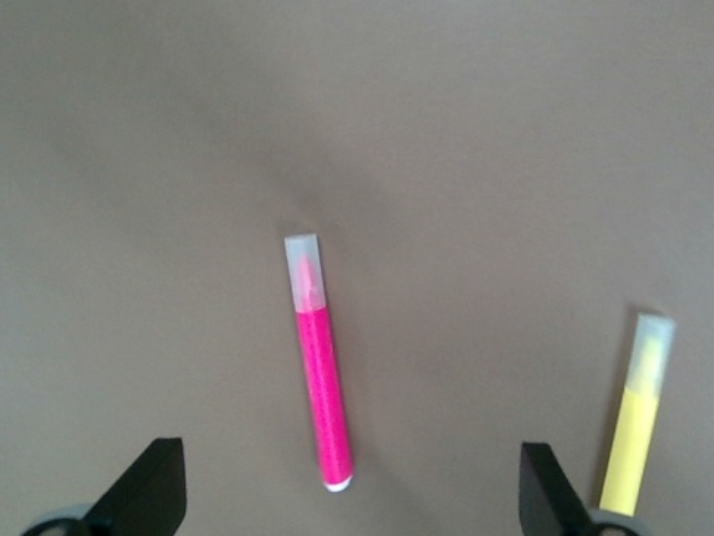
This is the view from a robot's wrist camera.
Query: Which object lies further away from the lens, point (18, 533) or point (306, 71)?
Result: Point (18, 533)
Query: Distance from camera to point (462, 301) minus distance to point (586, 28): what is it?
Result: About 0.04 metres
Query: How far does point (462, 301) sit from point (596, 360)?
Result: About 0.07 metres
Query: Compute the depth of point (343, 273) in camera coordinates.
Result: About 0.28 metres
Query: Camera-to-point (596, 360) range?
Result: About 0.26 metres
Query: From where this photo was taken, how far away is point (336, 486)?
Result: About 0.30 metres
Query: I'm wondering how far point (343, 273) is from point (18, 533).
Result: About 0.27 metres
